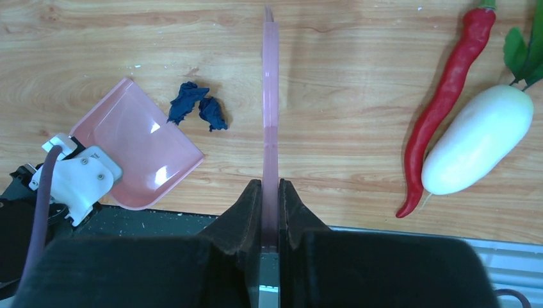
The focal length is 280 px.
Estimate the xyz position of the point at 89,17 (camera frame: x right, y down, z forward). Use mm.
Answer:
(-221, -167, 337)

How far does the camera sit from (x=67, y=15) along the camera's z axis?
340mm

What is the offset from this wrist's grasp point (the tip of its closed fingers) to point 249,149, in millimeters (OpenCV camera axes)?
(-19, -22, 213)

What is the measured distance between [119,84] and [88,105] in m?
0.06

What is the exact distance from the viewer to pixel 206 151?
1.227 ft

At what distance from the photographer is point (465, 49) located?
0.26m

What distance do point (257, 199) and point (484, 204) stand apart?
349 mm

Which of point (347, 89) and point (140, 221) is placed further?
point (140, 221)

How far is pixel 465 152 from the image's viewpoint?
0.27 m

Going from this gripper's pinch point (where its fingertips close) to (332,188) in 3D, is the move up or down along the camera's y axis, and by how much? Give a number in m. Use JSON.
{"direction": "down", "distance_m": 0.029}

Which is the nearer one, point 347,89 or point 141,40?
point 347,89

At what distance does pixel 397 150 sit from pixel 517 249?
0.21m

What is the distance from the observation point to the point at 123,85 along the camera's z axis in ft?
1.18

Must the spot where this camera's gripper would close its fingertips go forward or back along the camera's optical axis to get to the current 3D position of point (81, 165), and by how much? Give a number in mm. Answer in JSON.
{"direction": "forward", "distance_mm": 100}

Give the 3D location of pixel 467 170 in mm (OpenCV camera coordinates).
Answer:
(203, 18, 279)

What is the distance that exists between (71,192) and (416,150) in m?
0.35

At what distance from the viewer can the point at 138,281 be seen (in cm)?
3.1

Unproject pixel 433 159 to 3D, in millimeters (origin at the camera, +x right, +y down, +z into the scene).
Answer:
(179, 7, 295)

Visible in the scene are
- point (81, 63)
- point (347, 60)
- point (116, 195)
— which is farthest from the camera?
point (116, 195)

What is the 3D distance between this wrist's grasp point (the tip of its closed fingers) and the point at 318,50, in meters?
0.21

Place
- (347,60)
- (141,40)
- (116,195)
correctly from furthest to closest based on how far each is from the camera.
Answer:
1. (116,195)
2. (141,40)
3. (347,60)

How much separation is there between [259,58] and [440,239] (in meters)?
0.31

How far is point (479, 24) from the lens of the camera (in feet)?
0.83

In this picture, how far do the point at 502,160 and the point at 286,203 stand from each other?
336 mm

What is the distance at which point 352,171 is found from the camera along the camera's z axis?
349 millimetres

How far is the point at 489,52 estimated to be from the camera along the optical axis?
27.9 cm

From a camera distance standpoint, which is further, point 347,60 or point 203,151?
point 203,151
